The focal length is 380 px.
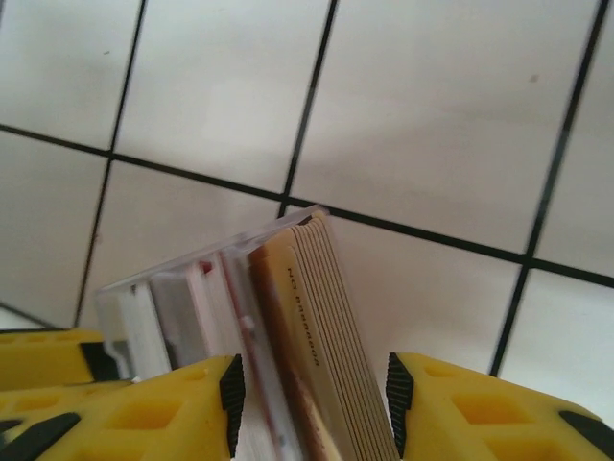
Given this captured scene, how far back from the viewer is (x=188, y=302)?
111mm

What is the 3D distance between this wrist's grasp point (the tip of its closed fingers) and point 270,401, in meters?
0.016

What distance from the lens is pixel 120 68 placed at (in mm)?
193

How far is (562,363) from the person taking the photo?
13.8 centimetres

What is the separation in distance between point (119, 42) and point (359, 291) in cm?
17.4

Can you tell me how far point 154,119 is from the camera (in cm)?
18.8

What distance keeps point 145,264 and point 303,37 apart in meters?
0.131

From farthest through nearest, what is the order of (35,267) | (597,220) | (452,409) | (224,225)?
(35,267) > (224,225) > (597,220) > (452,409)

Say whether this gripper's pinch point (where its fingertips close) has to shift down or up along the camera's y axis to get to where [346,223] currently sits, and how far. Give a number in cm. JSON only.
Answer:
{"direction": "up", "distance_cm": 3.9}

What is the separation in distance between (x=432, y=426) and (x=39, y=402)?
0.107 m

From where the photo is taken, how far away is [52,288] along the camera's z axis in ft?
0.680

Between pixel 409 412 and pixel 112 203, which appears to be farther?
pixel 112 203

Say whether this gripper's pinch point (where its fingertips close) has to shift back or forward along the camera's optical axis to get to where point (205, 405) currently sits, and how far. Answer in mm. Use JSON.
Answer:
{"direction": "back", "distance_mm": 27}

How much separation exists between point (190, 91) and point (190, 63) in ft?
0.044

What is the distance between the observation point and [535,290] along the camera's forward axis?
0.460 feet

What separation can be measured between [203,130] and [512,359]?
0.539 feet

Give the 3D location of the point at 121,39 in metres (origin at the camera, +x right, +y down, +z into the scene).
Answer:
(-0.096, -0.100, 0.193)

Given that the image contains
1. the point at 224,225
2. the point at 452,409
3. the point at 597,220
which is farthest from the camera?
the point at 224,225

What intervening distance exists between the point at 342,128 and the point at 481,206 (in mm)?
64

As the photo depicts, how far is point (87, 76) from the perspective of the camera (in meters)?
0.200

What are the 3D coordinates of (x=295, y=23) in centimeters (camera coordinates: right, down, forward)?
(-0.5, -9.3, 16.6)

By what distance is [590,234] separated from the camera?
13.5 cm

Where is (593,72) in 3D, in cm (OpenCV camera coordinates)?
(10.3, -5.8, 13.5)

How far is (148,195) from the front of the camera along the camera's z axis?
0.620 ft

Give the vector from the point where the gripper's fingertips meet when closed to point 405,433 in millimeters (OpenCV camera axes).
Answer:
(19, 7, -14)

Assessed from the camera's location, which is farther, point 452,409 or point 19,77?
point 19,77

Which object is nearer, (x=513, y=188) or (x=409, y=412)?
(x=409, y=412)
